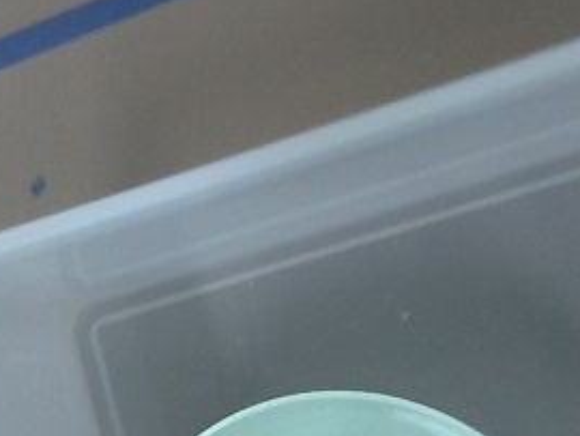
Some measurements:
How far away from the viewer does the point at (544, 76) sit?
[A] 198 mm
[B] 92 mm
[A]
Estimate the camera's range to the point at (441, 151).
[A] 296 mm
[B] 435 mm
[A]
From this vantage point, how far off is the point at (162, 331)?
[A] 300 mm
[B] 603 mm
[A]
